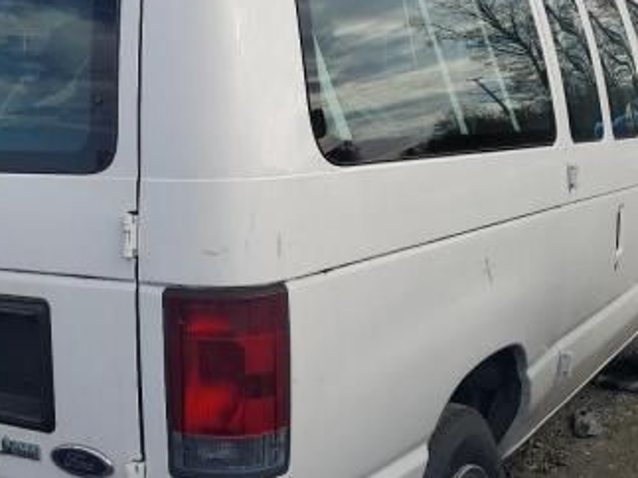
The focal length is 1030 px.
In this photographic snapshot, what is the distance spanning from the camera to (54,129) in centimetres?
217

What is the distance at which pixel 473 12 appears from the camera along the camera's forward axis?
123 inches

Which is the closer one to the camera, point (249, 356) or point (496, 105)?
point (249, 356)

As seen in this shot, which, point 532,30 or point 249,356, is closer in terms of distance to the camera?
point 249,356

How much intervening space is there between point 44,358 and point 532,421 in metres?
2.00

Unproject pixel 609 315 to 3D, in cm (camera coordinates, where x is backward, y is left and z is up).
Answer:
(-430, -115, -31)

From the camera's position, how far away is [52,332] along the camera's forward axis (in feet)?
7.09

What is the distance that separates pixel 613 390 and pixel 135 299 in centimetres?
444

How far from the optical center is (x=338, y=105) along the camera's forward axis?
233 centimetres

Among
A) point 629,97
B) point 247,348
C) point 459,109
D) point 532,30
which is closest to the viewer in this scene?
point 247,348

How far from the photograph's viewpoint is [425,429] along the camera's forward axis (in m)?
2.65

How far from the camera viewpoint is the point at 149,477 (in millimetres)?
2108

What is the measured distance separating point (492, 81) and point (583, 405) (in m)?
2.99

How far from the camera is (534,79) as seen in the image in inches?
135

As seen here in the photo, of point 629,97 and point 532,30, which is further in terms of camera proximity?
point 629,97

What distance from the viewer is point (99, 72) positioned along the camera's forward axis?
2.14m

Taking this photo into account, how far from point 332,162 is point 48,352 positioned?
0.74 meters

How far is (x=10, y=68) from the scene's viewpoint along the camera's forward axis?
2.28 meters

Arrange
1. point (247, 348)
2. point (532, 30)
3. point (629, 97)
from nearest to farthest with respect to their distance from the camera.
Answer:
point (247, 348), point (532, 30), point (629, 97)

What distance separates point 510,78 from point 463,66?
311mm

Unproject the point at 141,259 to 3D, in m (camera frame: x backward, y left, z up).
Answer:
(-2.03, 0.35, -0.04)

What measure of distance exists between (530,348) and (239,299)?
62.4 inches

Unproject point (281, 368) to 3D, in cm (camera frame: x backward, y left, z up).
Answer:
(-206, 8, -26)
